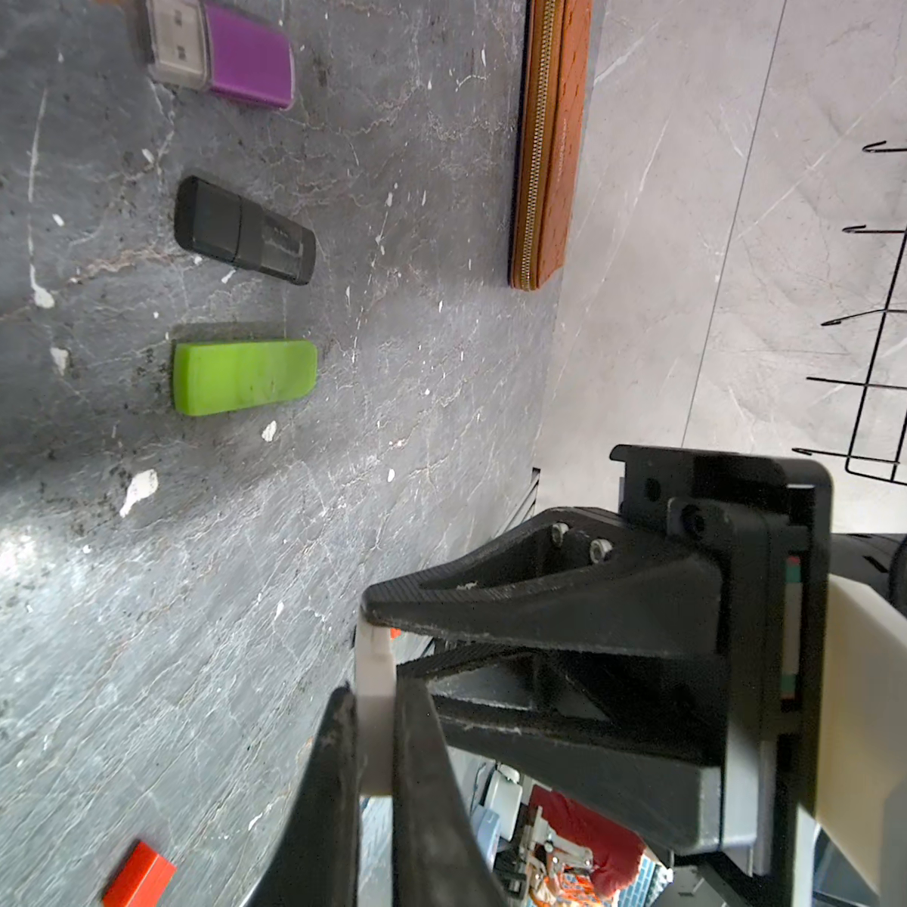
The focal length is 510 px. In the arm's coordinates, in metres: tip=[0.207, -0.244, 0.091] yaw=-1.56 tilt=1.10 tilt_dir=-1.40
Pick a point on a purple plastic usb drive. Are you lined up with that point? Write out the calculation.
Purple plastic usb drive: at (212, 48)
Spot straight below the gripper: (104, 598)
Error right in the image ≈ 0.041 m
Error up in the image ≈ 0.121 m
Image right, in the arm's axes = (cos(yaw), sin(yaw)) = (cos(-1.56), sin(-1.56)) = (0.011, -1.000)
Image up, in the arm's axes = (-sin(yaw), cos(yaw)) = (1.000, 0.011)
Move = error right × image right + error up × image up = 0.041 × (0.011, -1.000) + 0.121 × (1.000, 0.011) = (0.121, -0.040) m
Goal = tip + move = (0.207, -0.244) + (0.121, -0.040) = (0.328, -0.284) m
Length of the move = √(0.121² + (-0.040)²) = 0.127 m
Lined up (within 0.02 m)? 0.127 ≥ 0.02, so no
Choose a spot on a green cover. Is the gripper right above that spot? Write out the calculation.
Green cover: at (227, 376)
Spot straight below the gripper: (104, 598)
Error right in the image ≈ 0.040 m
Error up in the image ≈ 0.048 m
Image right, in the arm's axes = (cos(yaw), sin(yaw)) = (cos(-1.56), sin(-1.56)) = (0.011, -1.000)
Image up, in the arm's axes = (-sin(yaw), cos(yaw)) = (1.000, 0.011)
Move = error right × image right + error up × image up = 0.040 × (0.011, -1.000) + 0.048 × (1.000, 0.011) = (0.048, -0.039) m
Goal = tip + move = (0.207, -0.244) + (0.048, -0.039) = (0.255, -0.283) m
Length of the move = √(0.048² + (-0.039)²) = 0.062 m
Lined up (within 0.02 m)? 0.062 ≥ 0.02, so no
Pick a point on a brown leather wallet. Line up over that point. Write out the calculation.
Brown leather wallet: at (549, 130)
Spot straight below the gripper: (104, 598)
Error right in the image ≈ 0.343 m
Error up in the image ≈ 0.152 m
Image right, in the arm's axes = (cos(yaw), sin(yaw)) = (cos(-1.56), sin(-1.56)) = (0.011, -1.000)
Image up, in the arm's axes = (-sin(yaw), cos(yaw)) = (1.000, 0.011)
Move = error right × image right + error up × image up = 0.343 × (0.011, -1.000) + 0.152 × (1.000, 0.011) = (0.156, -0.341) m
Goal = tip + move = (0.207, -0.244) + (0.156, -0.341) = (0.363, -0.585) m
Length of the move = √(0.156² + (-0.341)²) = 0.375 m
Already lined up (within 0.02 m)? 0.375 ≥ 0.02, so no
